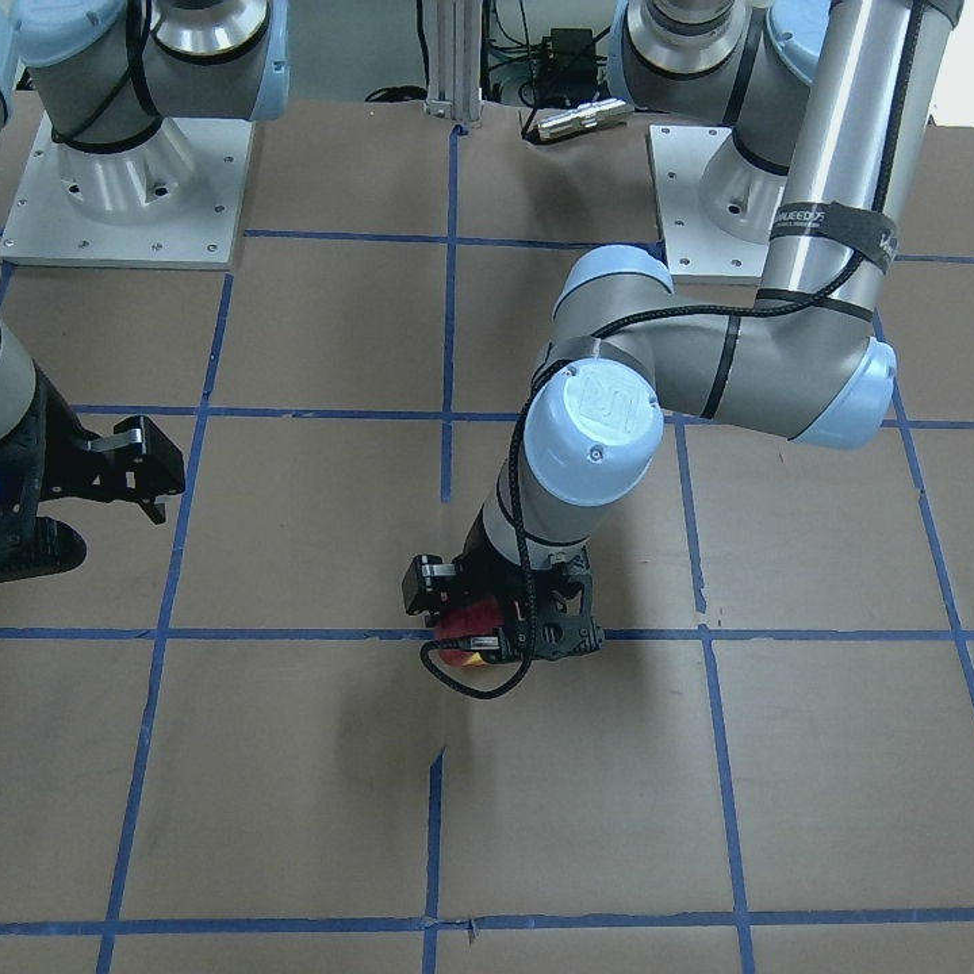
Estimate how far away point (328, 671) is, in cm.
83.1
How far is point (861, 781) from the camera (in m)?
0.805
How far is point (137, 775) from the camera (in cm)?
77.7
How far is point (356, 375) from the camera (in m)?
0.991
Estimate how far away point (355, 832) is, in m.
0.767
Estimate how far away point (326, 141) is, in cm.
116.1
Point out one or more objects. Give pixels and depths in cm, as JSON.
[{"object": "black power adapter", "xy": [567, 53], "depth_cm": 223.3}, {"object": "silver cylindrical connector", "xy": [598, 114], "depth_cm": 118.1}, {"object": "aluminium frame post", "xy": [453, 26], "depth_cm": 108.6}]
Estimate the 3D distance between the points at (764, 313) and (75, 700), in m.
0.644
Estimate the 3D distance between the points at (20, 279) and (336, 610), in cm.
54.1
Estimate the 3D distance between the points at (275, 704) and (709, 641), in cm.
39.0
